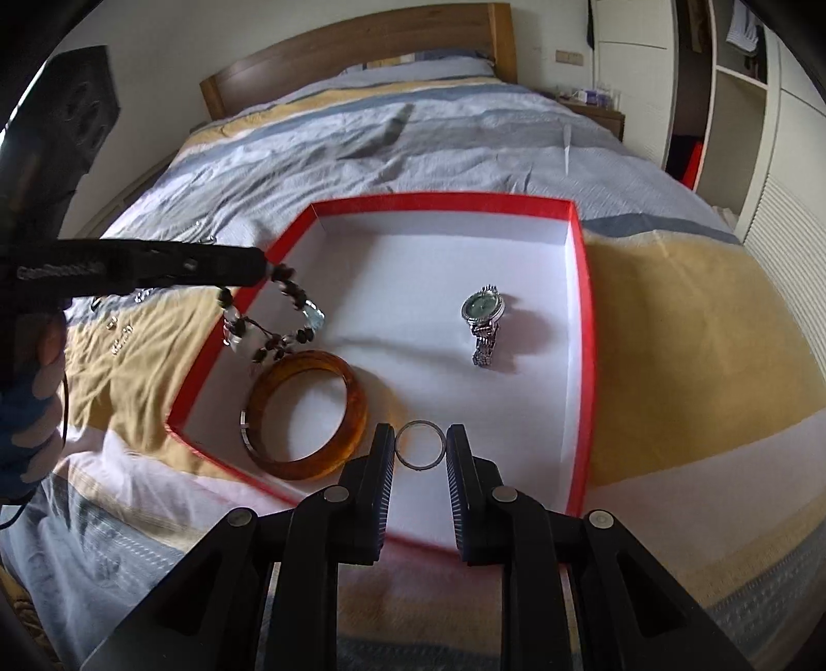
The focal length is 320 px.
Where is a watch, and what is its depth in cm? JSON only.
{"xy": [483, 310], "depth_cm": 16.6}
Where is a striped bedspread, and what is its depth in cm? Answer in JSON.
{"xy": [669, 441], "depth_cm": 11.3}
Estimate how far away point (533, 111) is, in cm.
46.3
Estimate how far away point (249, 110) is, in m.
1.125
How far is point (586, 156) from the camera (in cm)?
29.6
